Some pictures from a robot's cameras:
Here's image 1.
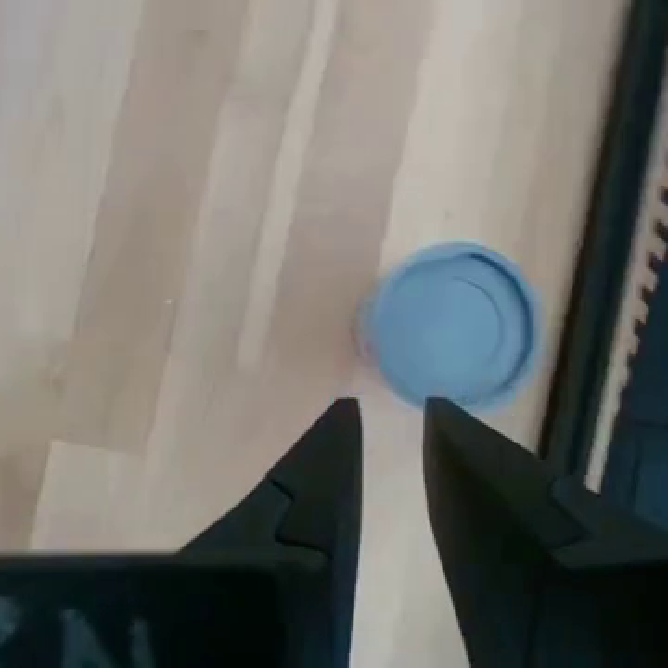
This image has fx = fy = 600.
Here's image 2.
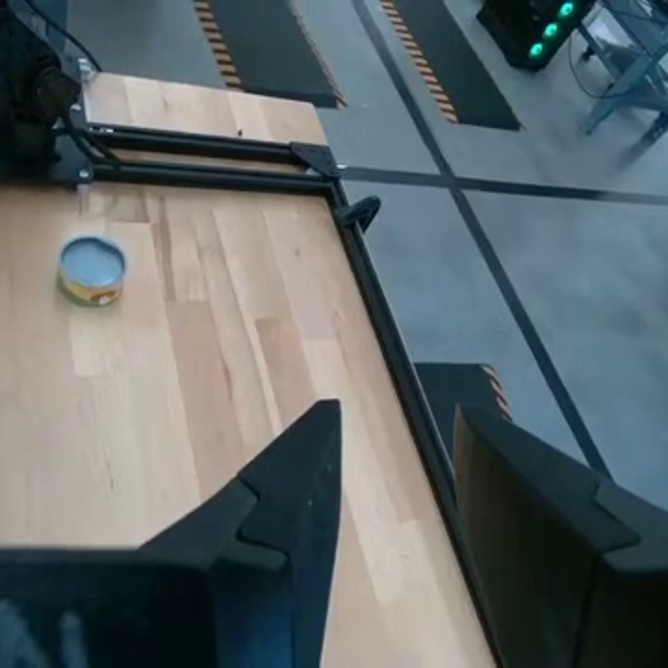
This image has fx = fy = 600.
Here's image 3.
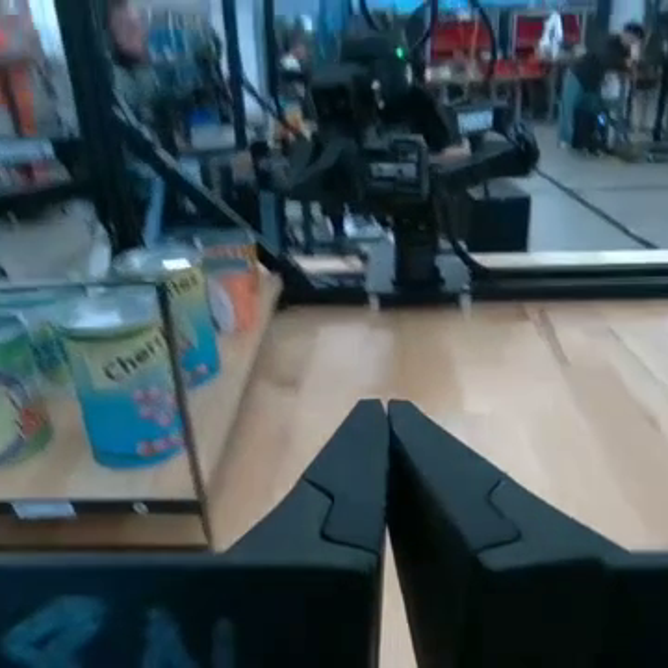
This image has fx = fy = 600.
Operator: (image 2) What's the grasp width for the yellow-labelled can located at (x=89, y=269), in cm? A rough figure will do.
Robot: Somewhere near 6 centimetres.
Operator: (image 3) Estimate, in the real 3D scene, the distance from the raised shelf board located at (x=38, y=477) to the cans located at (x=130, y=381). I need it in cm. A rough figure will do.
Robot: My estimate is 9 centimetres.
